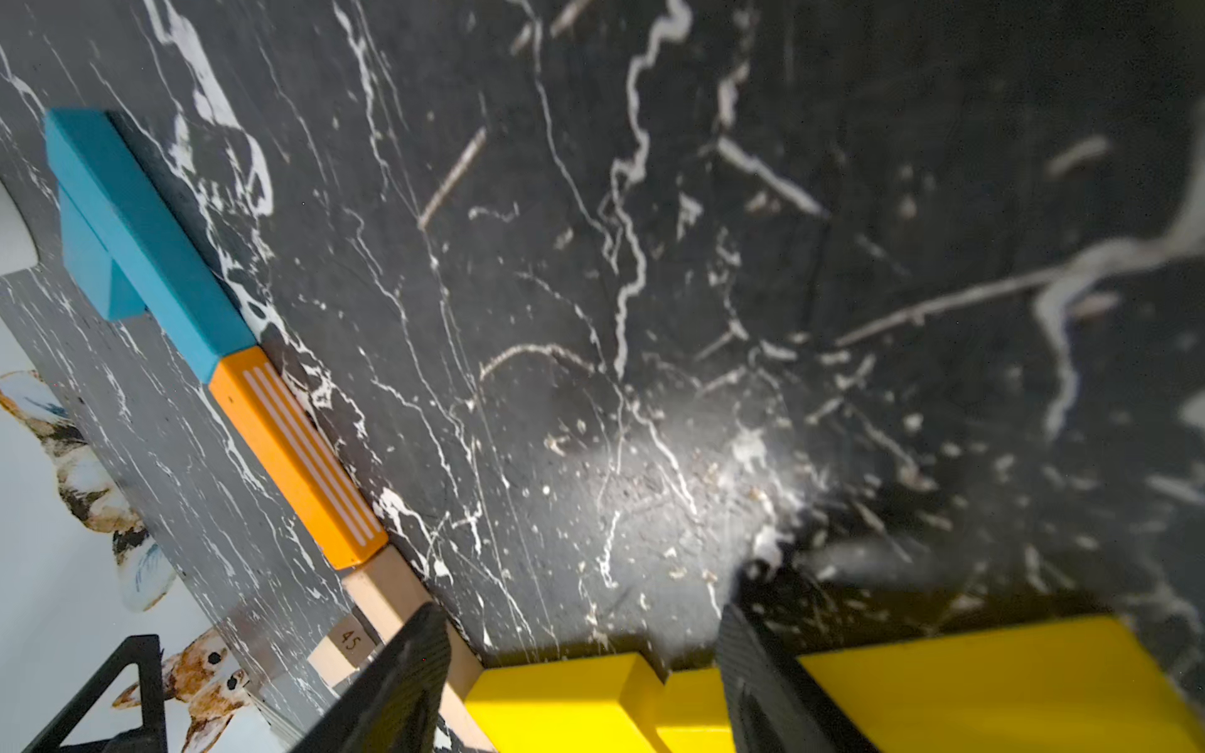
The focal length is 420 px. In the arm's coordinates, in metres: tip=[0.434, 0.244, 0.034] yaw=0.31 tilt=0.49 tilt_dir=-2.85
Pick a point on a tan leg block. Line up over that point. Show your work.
Tan leg block: at (345, 649)
Where the gripper would land: (621, 560)
Offset right in the image ≈ -0.155 m
Offset up in the image ≈ -0.138 m
Image right, in the arm's axes = (cos(yaw), sin(yaw)) = (cos(0.31), sin(0.31)) = (0.952, 0.305)
Image up, in the arm's axes = (-sin(yaw), cos(yaw)) = (-0.305, 0.952)
Move = offset right · image right + offset up · image up = -0.155 · (0.952, 0.305) + (-0.138) · (-0.305, 0.952) = (-0.105, -0.179) m
New position = tip + move = (0.434, 0.244) + (-0.105, -0.179) = (0.329, 0.065) m
Length of the move = √((-0.105)² + (-0.179)²) = 0.208 m
Lined up before the move (within 0.02 m)? 0.208 ≥ 0.02, so no
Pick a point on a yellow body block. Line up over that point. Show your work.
Yellow body block: at (257, 401)
Where the gripper would land: (621, 560)
Offset right in the image ≈ -0.141 m
Offset up in the image ≈ 0.012 m
Image right, in the arm's axes = (cos(yaw), sin(yaw)) = (cos(0.31), sin(0.31)) = (0.952, 0.305)
Image up, in the arm's axes = (-sin(yaw), cos(yaw)) = (-0.305, 0.952)
Move = offset right · image right + offset up · image up = -0.141 · (0.952, 0.305) + 0.012 · (-0.305, 0.952) = (-0.138, -0.032) m
New position = tip + move = (0.434, 0.244) + (-0.138, -0.032) = (0.296, 0.212) m
Length of the move = √((-0.138)² + (-0.032)²) = 0.142 m
Lined up before the move (within 0.02 m)? 0.142 ≥ 0.02, so no
